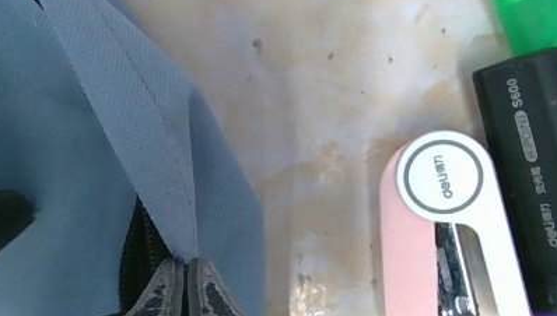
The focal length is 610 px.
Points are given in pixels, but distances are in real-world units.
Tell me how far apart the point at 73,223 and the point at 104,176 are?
2.0 cm

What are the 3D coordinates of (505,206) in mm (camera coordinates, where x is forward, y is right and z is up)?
(182, 64, -14)

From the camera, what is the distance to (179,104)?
0.166 metres

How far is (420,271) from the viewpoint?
7.17 inches

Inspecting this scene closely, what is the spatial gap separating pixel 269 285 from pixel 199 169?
2.45 inches

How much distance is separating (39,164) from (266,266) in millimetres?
86

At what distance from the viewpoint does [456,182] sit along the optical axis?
0.575 feet

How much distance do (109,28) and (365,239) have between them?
0.109 metres

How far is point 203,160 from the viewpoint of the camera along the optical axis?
17.8 centimetres

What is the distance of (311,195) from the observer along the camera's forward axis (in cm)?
21.3

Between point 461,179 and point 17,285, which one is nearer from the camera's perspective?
point 461,179

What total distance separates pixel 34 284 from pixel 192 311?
117 mm

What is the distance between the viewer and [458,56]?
0.200 m

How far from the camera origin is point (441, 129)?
202 millimetres

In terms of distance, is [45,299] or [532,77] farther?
[45,299]

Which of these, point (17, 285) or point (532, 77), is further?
point (17, 285)

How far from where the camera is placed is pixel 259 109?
8.48 inches

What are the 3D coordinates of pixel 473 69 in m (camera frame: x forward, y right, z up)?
(0.199, 0.060, 0.028)

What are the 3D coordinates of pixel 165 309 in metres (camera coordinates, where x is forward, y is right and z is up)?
(0.103, -0.020, -0.027)

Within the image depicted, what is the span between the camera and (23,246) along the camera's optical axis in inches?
7.75

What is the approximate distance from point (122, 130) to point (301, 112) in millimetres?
81
